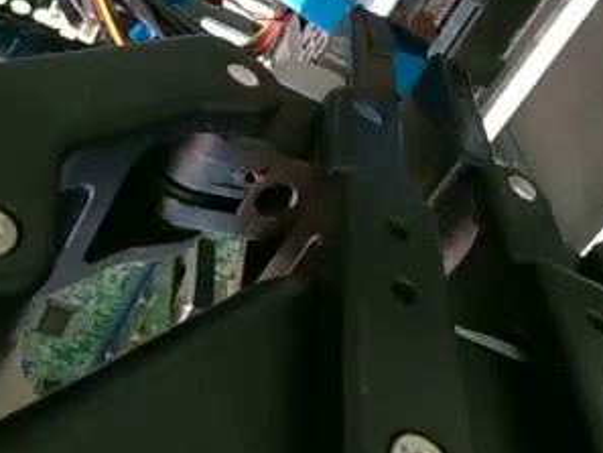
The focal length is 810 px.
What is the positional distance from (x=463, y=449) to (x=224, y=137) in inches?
2.04

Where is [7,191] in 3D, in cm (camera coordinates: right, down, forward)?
(-2.7, -0.3, 7.6)

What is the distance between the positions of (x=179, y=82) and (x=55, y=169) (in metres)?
0.027

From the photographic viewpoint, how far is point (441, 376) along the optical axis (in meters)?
0.077

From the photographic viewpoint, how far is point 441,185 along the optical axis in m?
0.128

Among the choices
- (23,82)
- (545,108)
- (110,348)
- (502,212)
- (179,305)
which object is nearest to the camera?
(23,82)

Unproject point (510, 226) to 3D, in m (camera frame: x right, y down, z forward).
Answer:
(0.029, 0.000, 0.112)

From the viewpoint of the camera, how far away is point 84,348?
1.420ft

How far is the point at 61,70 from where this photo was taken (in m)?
0.094

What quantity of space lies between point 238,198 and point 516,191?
0.043 meters

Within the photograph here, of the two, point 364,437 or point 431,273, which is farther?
point 431,273

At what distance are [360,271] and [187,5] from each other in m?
0.217

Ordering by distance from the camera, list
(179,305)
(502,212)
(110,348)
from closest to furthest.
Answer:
1. (502,212)
2. (179,305)
3. (110,348)

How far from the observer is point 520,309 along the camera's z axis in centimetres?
9.9

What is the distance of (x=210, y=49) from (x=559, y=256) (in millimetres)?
57

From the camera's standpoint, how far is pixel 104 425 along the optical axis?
0.067 metres

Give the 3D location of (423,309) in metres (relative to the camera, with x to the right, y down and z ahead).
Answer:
(0.013, 0.008, 0.084)

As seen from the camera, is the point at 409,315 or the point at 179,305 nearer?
the point at 409,315

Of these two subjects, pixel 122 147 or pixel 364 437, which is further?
pixel 122 147

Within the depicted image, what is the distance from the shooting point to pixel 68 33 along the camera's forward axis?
0.303 meters

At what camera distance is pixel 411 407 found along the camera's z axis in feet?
0.236

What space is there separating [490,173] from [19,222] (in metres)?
0.074

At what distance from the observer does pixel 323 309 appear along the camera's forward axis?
3.41 inches
